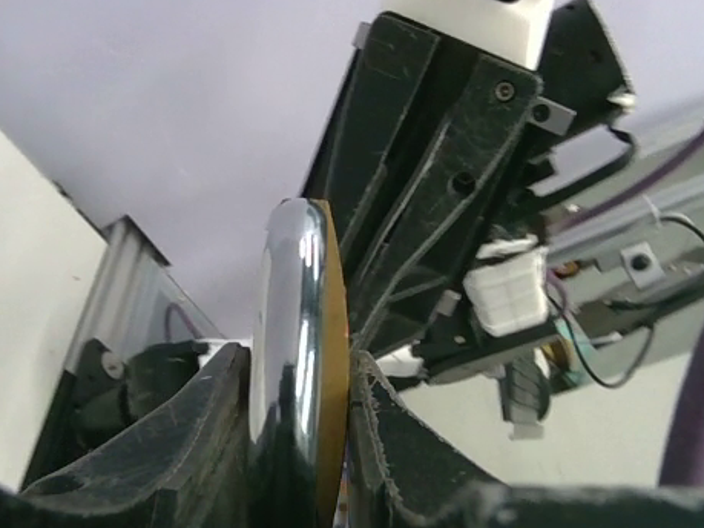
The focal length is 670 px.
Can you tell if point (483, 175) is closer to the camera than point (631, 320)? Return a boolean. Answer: True
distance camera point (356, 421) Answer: 10.0 cm
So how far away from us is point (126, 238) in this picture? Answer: 83.4 cm
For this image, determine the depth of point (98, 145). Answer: 77.6 cm
